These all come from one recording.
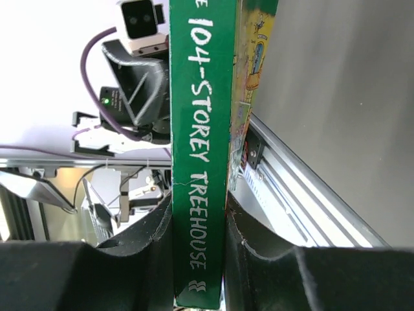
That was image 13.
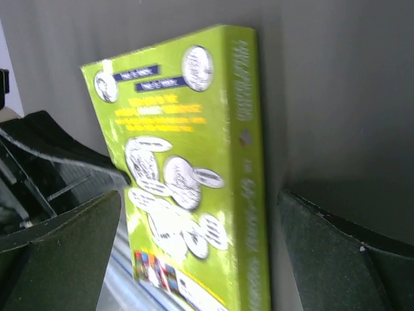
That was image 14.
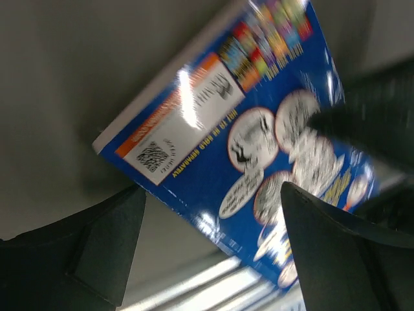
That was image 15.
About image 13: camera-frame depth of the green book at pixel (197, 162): 0.094 m.
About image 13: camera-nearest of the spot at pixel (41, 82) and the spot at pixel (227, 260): The spot at pixel (227, 260).
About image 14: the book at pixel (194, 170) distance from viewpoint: 0.157 m.
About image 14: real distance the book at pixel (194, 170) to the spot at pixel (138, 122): 0.059 m.
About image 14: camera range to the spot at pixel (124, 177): 0.219 m.
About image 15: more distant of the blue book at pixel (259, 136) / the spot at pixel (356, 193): The spot at pixel (356, 193).
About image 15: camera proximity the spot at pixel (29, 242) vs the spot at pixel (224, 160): The spot at pixel (29, 242).
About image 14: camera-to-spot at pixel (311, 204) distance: 0.117 m.
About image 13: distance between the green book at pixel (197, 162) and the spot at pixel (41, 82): 0.831 m.
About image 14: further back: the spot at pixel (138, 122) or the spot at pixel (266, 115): The spot at pixel (138, 122).
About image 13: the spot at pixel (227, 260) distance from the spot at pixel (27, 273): 0.082 m.
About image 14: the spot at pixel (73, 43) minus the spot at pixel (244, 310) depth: 0.158 m.
